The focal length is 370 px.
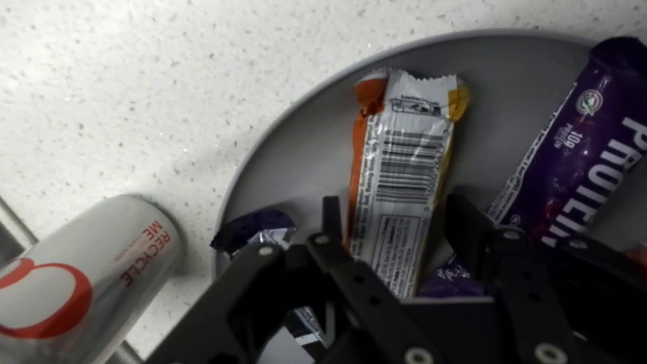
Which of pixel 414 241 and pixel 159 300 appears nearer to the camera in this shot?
pixel 414 241

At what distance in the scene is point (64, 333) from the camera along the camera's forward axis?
129 mm

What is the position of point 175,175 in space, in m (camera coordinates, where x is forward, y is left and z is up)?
(0.198, 0.081, 0.001)

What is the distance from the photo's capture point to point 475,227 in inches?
5.37

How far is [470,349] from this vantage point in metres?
0.080

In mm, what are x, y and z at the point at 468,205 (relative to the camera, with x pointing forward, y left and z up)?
(152, -58, -11)

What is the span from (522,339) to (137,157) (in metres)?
0.191

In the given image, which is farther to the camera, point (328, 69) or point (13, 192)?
point (13, 192)

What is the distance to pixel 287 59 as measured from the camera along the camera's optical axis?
0.170 meters

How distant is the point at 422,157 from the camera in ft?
0.501

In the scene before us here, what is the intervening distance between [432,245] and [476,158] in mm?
49

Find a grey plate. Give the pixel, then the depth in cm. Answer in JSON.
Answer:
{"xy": [313, 147], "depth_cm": 17.8}

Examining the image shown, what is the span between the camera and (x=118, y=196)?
0.202 meters

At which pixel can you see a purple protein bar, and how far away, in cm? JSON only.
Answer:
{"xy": [581, 152], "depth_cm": 14.4}

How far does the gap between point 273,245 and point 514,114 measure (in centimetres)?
12.4

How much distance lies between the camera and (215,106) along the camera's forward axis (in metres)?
0.181

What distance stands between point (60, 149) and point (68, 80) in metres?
0.040

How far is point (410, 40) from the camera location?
162 mm

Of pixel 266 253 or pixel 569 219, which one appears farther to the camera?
pixel 569 219
